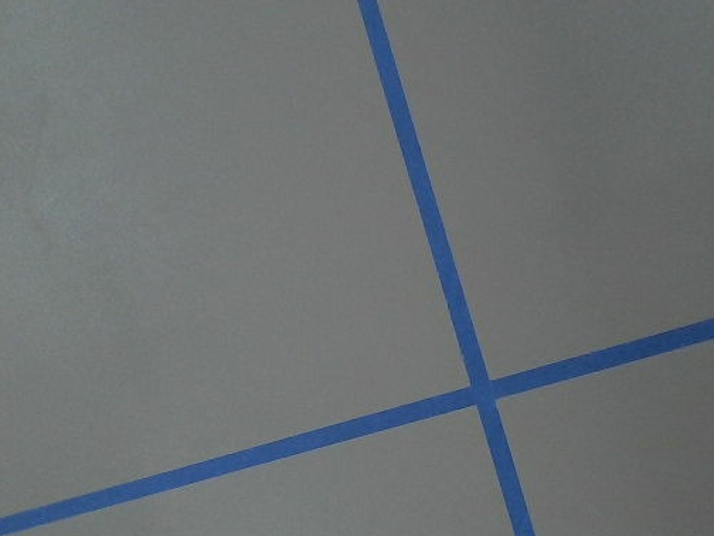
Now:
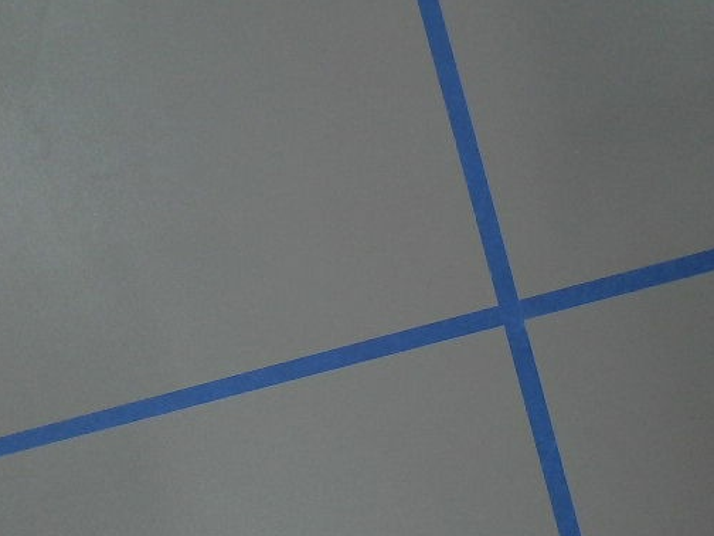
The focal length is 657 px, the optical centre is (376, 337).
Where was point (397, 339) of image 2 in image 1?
[376, 419]
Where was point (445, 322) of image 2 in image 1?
[421, 403]
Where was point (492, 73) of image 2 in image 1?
[458, 170]
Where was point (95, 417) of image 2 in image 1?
[93, 497]
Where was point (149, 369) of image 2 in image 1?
[144, 450]
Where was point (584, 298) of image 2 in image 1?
[551, 378]
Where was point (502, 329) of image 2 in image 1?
[474, 409]
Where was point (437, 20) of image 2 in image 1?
[406, 123]
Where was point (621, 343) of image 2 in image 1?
[587, 421]
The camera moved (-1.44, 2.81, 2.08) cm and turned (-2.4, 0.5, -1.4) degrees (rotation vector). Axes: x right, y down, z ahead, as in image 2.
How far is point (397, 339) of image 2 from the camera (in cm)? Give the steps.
Match in image 1: (376, 419)
Lens distortion: small
Corrected for the turn = (376, 419) rotated by (2.4, -0.5, 1.4) degrees = (369, 391)
Disparity in y = 391 - 339 = 52 px
Pixels from centre = 391 - 337 = 54 px
Depth = (focal length * move down - pixels from centre * move ahead) / disparity = (657 * 2.81 - 54 * 2.08) / 52 = (1846.17 - 112.32) / 52 = 1733.85 / 52 = 33.3 cm
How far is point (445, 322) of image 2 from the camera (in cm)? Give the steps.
Match in image 1: (421, 403)
Lens distortion: small
Corrected for the turn = (421, 403) rotated by (2.4, -0.5, 1.4) degrees = (414, 376)
Disparity in y = 376 - 322 = 54 px
Pixels from centre = 376 - 337 = 39 px
Depth = (focal length * move down - pixels from centre * move ahead) / disparity = (657 * 2.81 - 39 * 2.08) / 54 = (1846.17 - 81.12) / 54 = 1765.05 / 54 = 32.7 cm
